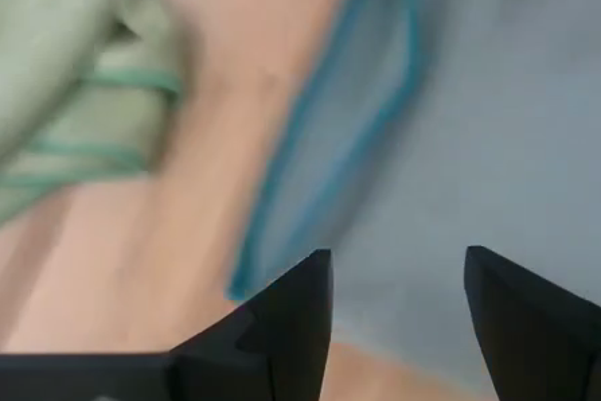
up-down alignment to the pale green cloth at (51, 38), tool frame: Up by 5 cm
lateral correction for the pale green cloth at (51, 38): Left
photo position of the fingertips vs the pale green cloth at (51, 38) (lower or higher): Lower
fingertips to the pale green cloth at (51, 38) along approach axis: 12 cm
